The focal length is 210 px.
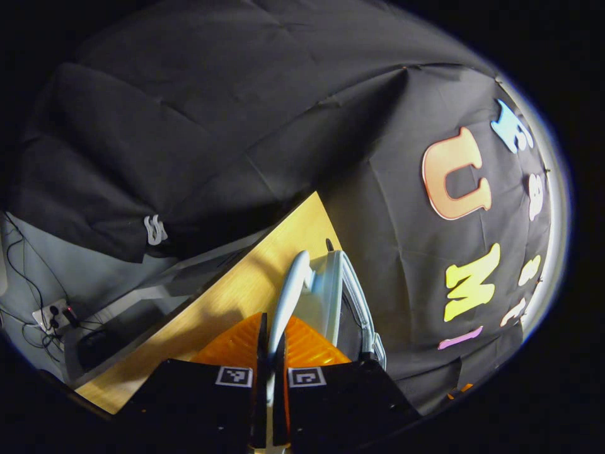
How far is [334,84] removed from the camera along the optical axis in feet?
1.331

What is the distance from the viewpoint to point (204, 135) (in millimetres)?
432

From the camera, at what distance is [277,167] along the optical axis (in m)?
0.577

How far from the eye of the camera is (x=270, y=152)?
0.547 m

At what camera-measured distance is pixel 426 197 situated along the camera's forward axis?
0.530 metres

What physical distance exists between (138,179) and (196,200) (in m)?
0.221

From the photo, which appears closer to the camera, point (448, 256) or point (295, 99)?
point (295, 99)

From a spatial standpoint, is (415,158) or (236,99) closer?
(236,99)

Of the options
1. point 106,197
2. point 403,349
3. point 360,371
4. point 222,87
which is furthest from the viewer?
point 403,349

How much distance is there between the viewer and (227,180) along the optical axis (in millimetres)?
578

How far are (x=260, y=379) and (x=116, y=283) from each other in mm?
752

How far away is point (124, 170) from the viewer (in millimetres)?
400

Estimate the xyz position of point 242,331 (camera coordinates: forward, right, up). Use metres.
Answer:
(0.098, -0.032, -0.069)

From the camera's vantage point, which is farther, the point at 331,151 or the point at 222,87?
the point at 331,151

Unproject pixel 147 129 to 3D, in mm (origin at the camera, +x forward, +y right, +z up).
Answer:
(343, -384, 292)

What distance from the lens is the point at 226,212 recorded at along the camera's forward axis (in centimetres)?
64.1

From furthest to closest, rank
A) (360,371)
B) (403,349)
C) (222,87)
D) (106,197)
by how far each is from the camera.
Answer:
1. (403,349)
2. (106,197)
3. (222,87)
4. (360,371)

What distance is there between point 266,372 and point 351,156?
586 mm

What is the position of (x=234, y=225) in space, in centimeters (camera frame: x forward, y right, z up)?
(67.2, -23.5, 0.7)

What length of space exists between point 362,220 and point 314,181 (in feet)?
0.644

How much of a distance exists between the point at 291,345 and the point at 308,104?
1.860ft

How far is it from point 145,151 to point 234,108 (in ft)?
0.910

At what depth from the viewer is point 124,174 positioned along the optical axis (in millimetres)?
411
